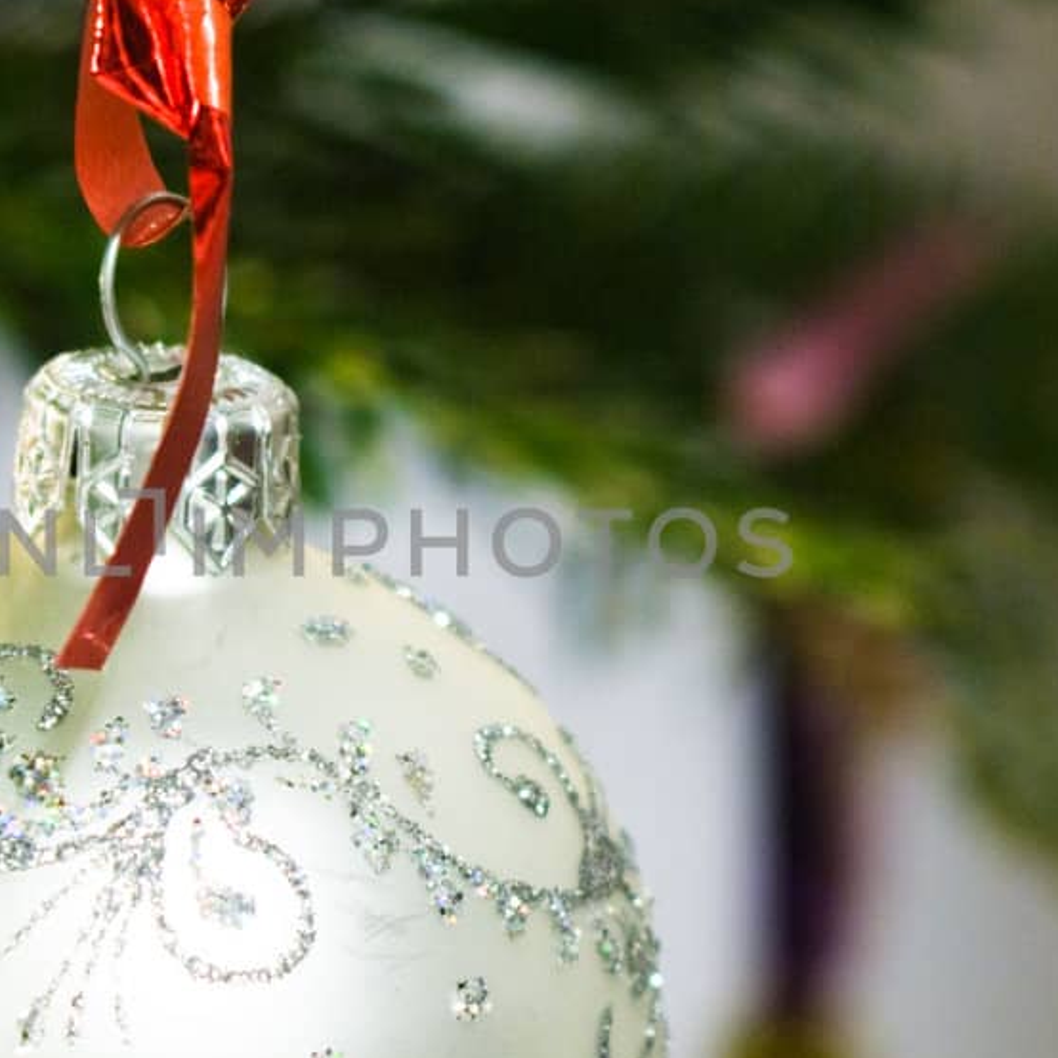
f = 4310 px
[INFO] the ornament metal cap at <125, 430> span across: 1.8 cm
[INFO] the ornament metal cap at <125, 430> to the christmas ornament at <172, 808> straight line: 2.6 cm
